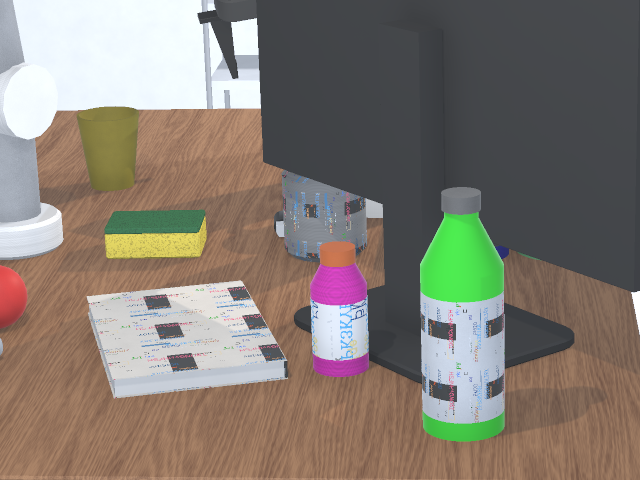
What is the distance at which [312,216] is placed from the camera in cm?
186.6

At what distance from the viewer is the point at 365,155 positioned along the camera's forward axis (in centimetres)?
170.6

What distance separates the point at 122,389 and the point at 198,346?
0.293ft

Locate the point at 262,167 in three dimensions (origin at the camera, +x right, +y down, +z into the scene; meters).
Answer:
(-0.068, -0.086, 2.232)

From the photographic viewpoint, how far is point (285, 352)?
165.1cm

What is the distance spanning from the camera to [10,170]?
75.44 inches

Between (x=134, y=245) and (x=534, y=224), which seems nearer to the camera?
(x=534, y=224)

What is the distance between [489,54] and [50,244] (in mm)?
600

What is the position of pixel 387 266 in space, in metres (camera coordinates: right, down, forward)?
(0.060, 0.023, 1.667)

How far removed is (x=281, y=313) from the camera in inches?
68.77

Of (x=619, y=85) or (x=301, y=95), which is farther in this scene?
(x=301, y=95)

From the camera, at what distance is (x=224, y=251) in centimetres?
193.0

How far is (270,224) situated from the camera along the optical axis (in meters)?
2.013

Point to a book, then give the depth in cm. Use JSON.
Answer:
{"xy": [183, 339], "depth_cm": 164.1}

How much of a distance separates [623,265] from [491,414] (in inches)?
6.04

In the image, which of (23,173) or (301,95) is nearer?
(301,95)

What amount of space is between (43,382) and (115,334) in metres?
0.087

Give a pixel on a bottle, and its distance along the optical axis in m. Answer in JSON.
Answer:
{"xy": [462, 325], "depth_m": 1.427}

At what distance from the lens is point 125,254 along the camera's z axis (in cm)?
191.4
